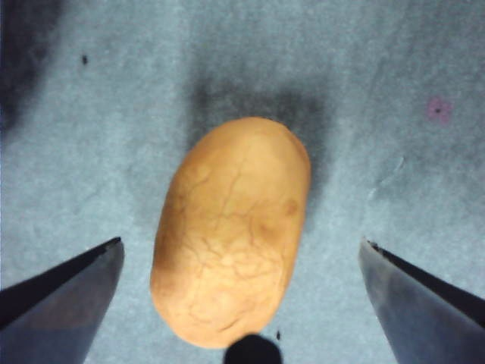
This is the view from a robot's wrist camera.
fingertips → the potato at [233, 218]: 1.0 inches.
